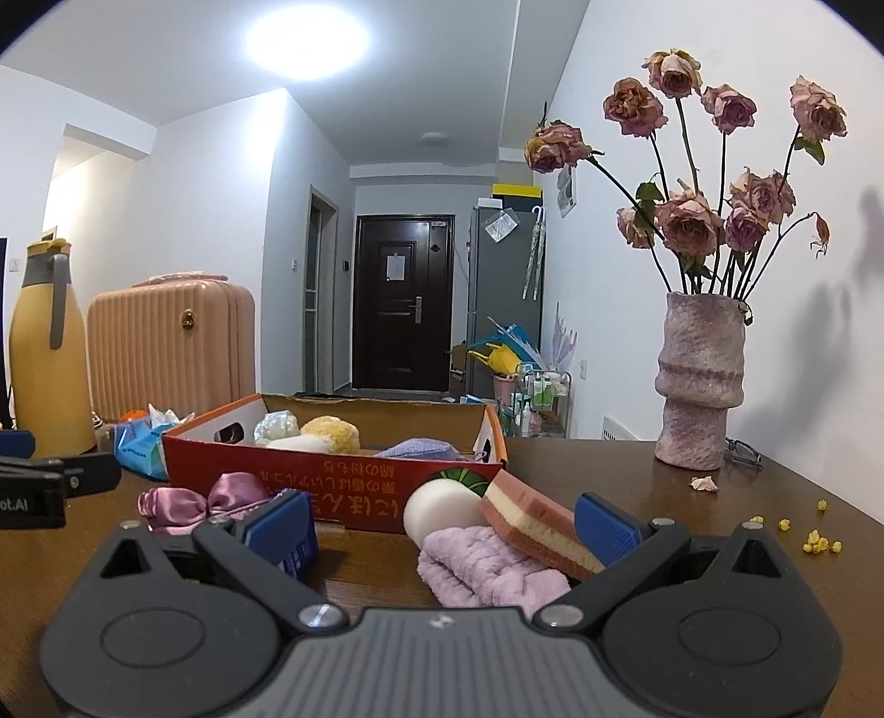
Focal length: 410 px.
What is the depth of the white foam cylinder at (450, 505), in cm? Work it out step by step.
Actual span ≈ 5.7 cm
Edges: (403, 521), (478, 496)
Apparent span = √((478 - 403)² + (521 - 496)²) = 79 px
Depth = focal length × actual span / apparent span = 410 × 5.7 / 79 = 29.6 cm
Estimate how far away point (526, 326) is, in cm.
302.8
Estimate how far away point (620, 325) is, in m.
1.39
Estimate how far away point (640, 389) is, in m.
1.19
